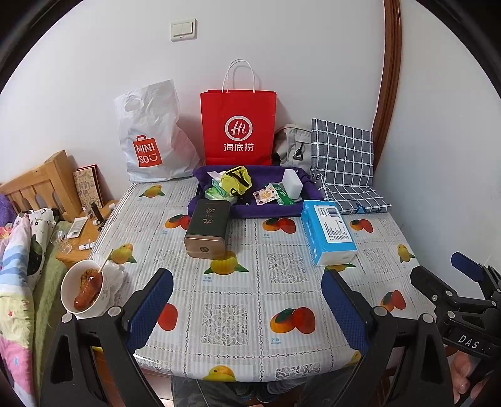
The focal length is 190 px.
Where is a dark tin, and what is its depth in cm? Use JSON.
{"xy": [208, 230], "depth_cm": 36.9}
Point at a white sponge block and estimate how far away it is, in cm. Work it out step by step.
Location: (292, 183)
Edges: (285, 169), (299, 198)
Size in pixels = sqrt((299 - 285)**2 + (198 - 169)**2) = 32 px
True size ~ 9.4 cm
Distance from the camera = focal length * true size / size in pixels = 190 * 9.4 / 32 = 55.8 cm
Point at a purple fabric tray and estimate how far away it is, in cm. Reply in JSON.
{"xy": [250, 211], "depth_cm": 47.3}
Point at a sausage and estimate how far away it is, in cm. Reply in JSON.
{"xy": [90, 289], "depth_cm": 25.3}
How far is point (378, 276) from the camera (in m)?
0.363
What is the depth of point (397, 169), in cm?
60.1
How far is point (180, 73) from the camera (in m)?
0.501
